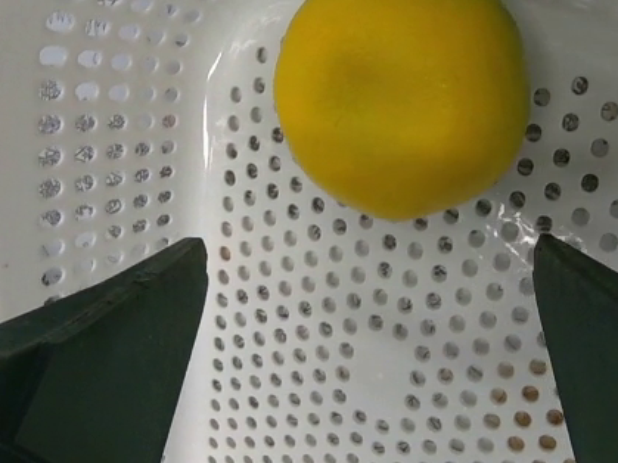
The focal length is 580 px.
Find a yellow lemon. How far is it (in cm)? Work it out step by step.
Pixel: (401, 86)
Edge pixels: (275, 92), (527, 92)
Apparent size = 527 - 275 = 252 px
Physical size ≈ 7.0 cm
Depth = focal length · physical size / apparent size = 580 · 7.0 / 252 = 16.1 cm
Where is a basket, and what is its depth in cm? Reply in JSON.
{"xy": [369, 384], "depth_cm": 24.2}
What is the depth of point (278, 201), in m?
0.237
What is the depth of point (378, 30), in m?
0.148
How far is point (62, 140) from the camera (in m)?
0.195
